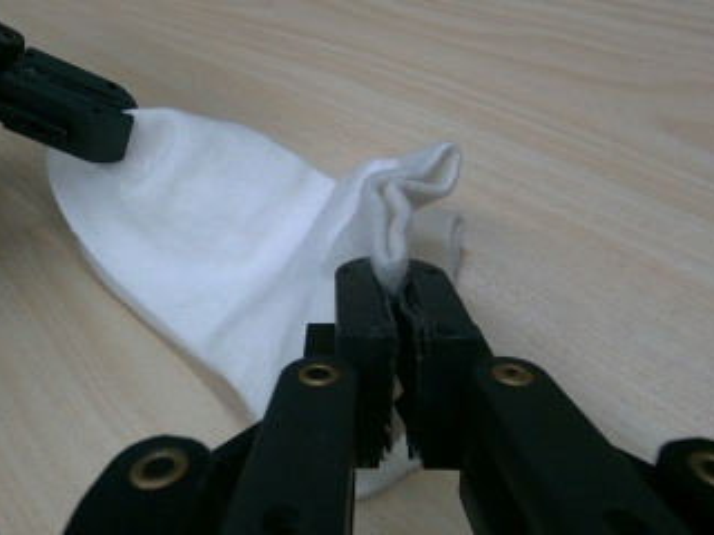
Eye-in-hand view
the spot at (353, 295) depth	3.5 inches
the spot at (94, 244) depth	7.2 inches
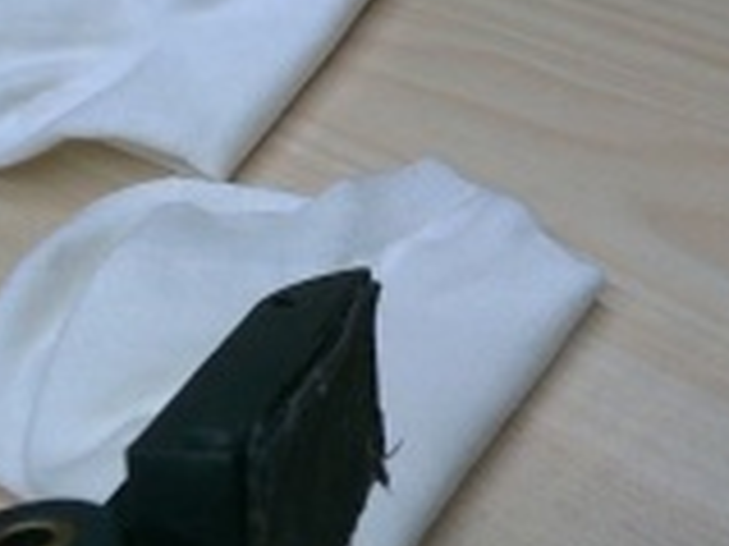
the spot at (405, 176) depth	8.2 inches
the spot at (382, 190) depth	8.2 inches
